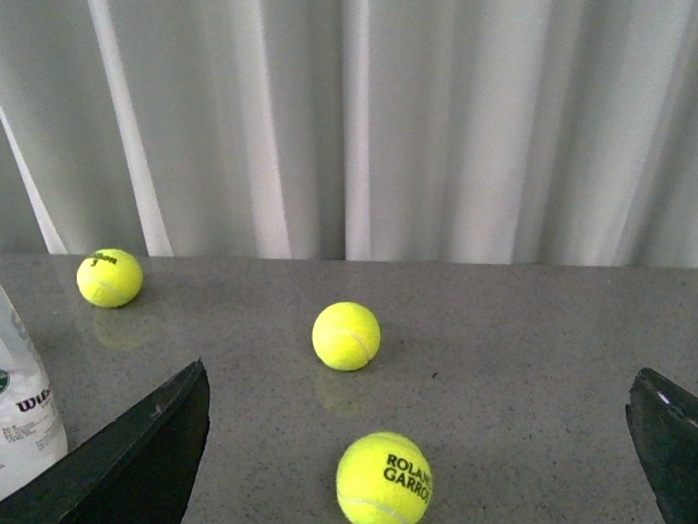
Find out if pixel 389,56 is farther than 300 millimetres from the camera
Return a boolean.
True
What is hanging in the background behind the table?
A pale grey curtain with vertical folds hangs there.
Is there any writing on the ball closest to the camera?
Yes, it has dark lettering printed on it.
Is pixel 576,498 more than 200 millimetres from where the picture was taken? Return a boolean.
True
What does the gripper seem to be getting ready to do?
It seems to be getting ready to pick up tennis balls, perhaps to put them in the container at the left.
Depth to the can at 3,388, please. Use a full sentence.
The z-distance from the camera to the can at 3,388 is 338 millimetres.
